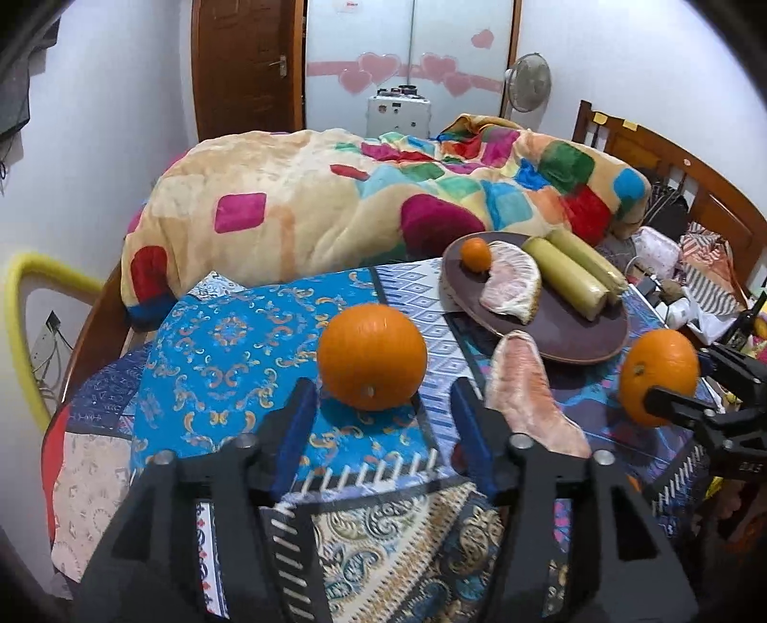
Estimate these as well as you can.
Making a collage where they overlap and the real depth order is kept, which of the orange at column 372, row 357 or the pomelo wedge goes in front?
the orange
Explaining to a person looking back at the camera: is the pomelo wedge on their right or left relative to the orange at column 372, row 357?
left
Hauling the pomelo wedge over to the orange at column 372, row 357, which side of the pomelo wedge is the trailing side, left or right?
right
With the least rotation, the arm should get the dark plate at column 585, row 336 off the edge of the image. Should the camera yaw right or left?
left
